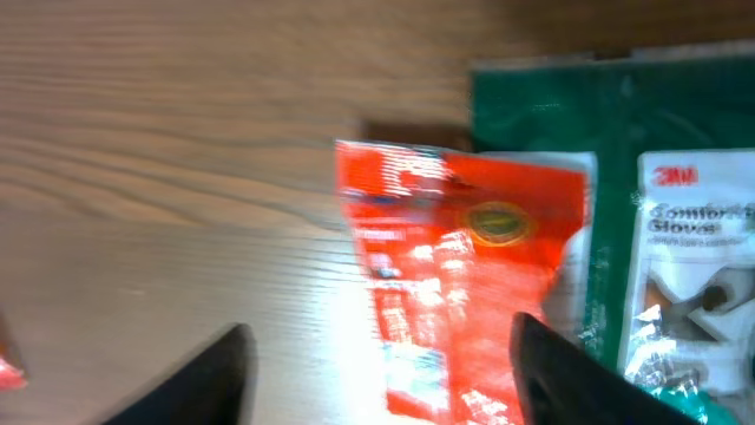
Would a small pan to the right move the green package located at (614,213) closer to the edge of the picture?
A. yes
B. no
B. no
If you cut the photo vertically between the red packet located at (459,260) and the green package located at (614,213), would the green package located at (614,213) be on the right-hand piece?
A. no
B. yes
B. yes
